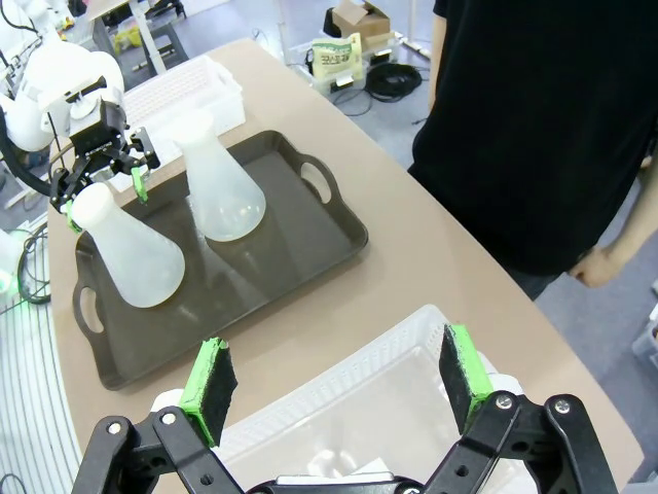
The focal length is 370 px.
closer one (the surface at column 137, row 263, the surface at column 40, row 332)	The surface at column 137, row 263
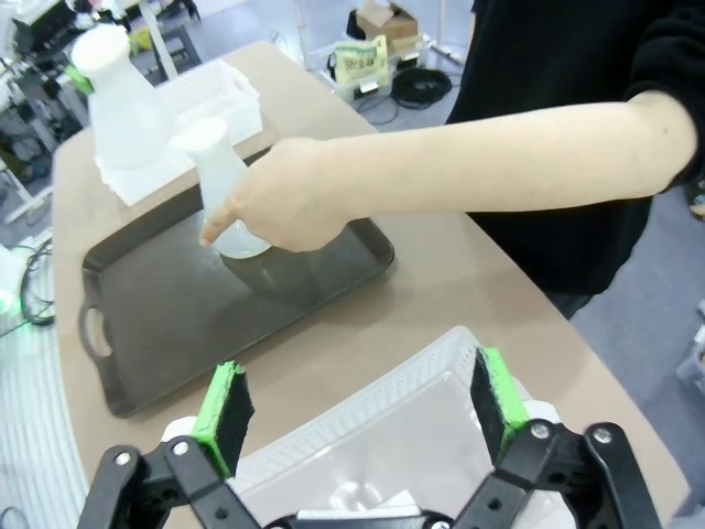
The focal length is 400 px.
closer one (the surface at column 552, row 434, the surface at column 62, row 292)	The surface at column 552, row 434
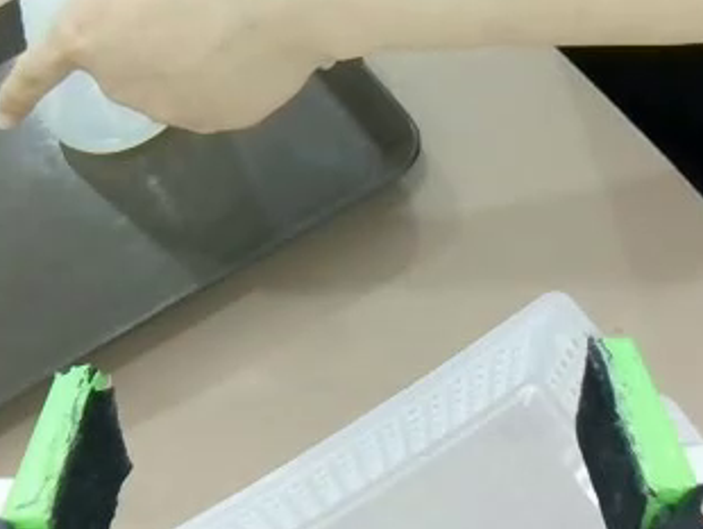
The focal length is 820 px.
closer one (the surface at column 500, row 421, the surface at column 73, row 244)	The surface at column 500, row 421
